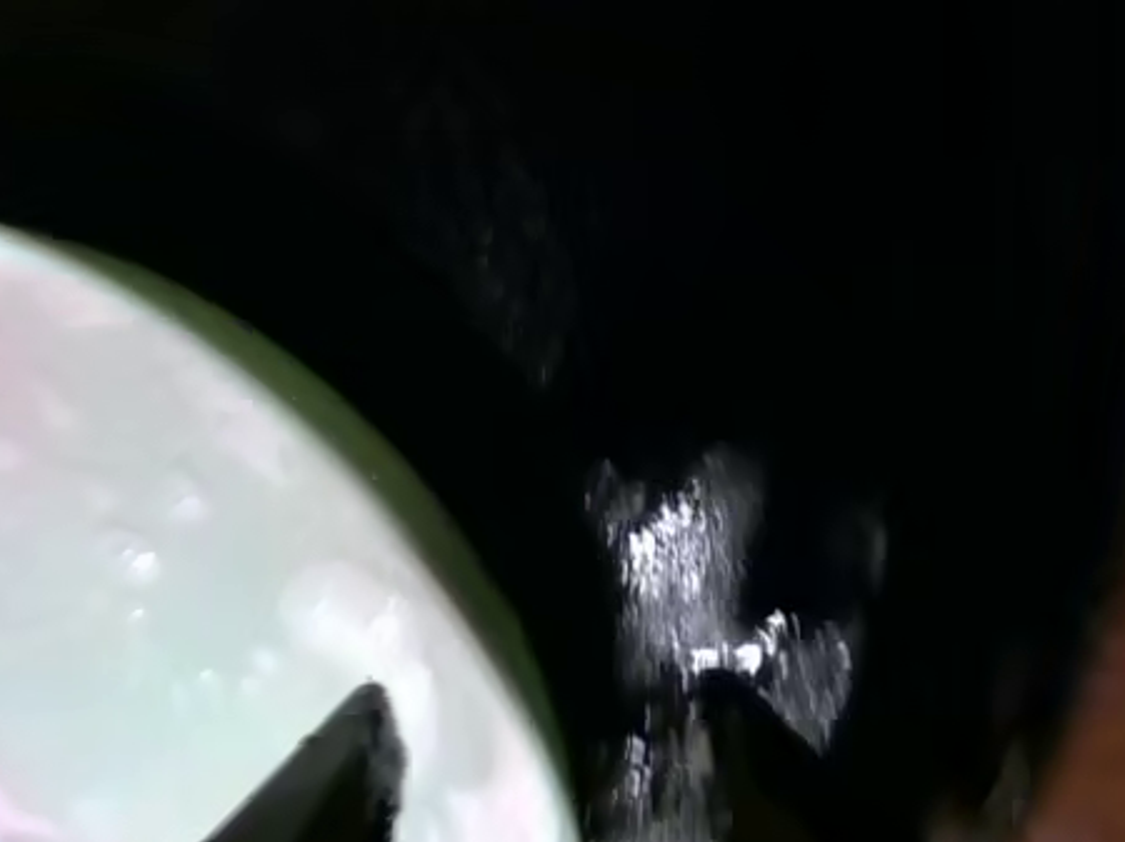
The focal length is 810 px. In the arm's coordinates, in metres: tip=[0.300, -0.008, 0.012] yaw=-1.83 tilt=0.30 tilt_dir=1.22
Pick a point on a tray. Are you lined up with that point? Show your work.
Tray: pixel (858, 301)
Spot straight below the gripper: (571, 633)
Offset right in the image: about 0.030 m
Offset up in the image: about 0.050 m
Image right, in the arm's axes = (cos(yaw), sin(yaw)) = (cos(-1.83), sin(-1.83)) = (-0.256, -0.967)
Image up, in the arm's axes = (-sin(yaw), cos(yaw)) = (0.967, -0.256)
Move = offset right * image right + offset up * image up = 0.030 * (-0.256, -0.967) + 0.050 * (0.967, -0.256) = (0.041, -0.042) m
New position = tip + move = (0.300, -0.008) + (0.041, -0.042) = (0.341, -0.050) m
Distance to move = sqrt(0.041^2 + (-0.042)^2) = 0.059 m
Lined up (within 0.02 m)? 0.059 >= 0.02, so no
